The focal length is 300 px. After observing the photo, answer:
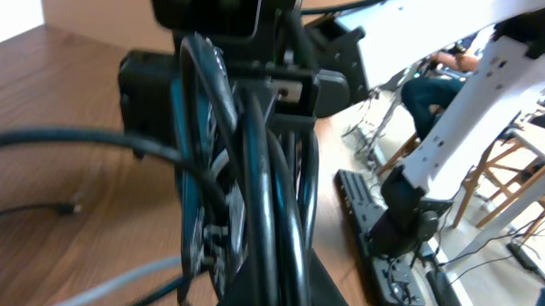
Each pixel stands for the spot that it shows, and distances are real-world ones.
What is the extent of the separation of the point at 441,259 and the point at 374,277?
1732 mm

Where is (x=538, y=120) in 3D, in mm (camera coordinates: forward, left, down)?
(2033, -1868, -230)

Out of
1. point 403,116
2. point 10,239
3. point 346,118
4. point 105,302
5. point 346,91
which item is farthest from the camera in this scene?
point 403,116

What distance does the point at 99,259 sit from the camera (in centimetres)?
35.7

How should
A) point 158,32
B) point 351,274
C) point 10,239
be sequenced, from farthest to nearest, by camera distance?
point 158,32
point 351,274
point 10,239

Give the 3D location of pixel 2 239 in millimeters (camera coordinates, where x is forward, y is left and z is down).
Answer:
(343, 300, 96)

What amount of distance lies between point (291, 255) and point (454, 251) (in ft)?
7.771

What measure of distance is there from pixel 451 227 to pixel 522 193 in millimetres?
615

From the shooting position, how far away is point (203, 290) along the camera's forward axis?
0.364 m

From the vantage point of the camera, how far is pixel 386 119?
295.5 centimetres

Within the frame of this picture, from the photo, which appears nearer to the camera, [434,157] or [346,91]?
[346,91]

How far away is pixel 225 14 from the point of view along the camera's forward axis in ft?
0.443

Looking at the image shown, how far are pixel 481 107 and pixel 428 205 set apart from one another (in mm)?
139

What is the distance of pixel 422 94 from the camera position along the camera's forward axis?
1.944 m

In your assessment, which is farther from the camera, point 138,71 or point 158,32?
point 158,32

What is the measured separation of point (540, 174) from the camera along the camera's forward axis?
5.539 feet

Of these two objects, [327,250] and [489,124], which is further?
[327,250]

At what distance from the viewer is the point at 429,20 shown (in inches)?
9.10

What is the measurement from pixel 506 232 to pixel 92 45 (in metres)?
2.839

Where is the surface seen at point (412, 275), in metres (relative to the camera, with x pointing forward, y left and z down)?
(0.453, -0.215, 0.189)

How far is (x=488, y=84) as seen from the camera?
0.314 meters

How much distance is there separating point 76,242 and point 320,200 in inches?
15.31

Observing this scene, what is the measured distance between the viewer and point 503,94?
30.4cm
